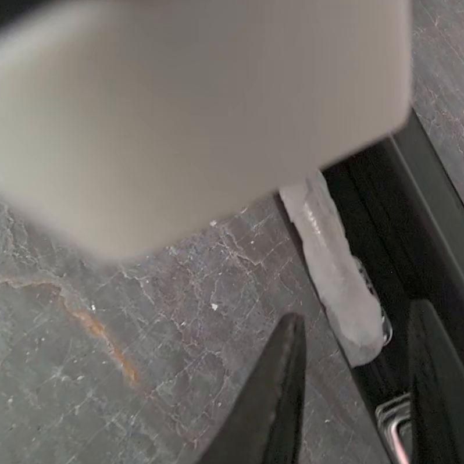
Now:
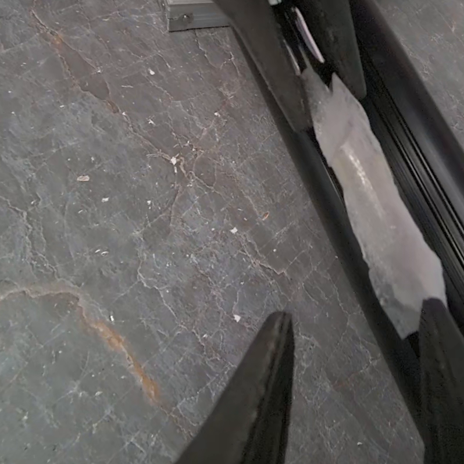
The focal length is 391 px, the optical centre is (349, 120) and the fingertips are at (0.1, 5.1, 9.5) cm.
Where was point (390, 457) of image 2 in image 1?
[355, 433]
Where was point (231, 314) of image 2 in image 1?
[208, 303]
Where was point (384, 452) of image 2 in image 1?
[350, 428]
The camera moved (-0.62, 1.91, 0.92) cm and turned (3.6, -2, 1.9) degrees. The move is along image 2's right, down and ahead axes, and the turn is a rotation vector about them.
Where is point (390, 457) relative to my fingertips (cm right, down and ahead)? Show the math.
In image 1: (355, 433)
Lens distortion: small, but non-square pixels can throw off triangulation
Depth: about 25.7 cm
Right of the camera: about 2.7 cm
Down from the camera: about 20.8 cm
Offset = (right, down, depth) - fingertips = (2.7, 20.8, 25.7) - (0.1, 5.1, 9.5) = (2.6, 15.7, 16.2) cm
If I closed now, would that point be between the fingertips? no
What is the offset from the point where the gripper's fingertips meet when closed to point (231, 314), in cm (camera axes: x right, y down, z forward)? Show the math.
In image 1: (208, 303)
Lens distortion: small
With the camera's turn undone = (208, 303) rotated by (-3.6, 2, -1.9) degrees = (226, 336)
Shift in y = 336 - 314 = 22 px
Pixels from centre = 336 - 120 = 216 px
Depth = (focal length * move down - pixels from centre * move ahead) / shift = (391 * 1.91 - 216 * 0.92) / 22 = (746.81 - 198.72) / 22 = 548.09 / 22 = 24.9 cm
Right of the camera: about -7.6 cm
Down from the camera: about 11.6 cm
Offset = (right, down, depth) - fingertips = (-7.6, 11.6, 24.9) - (0.1, 5.1, 9.5) = (-7.7, 6.5, 15.4) cm
If I closed now, would that point be between the fingertips? no
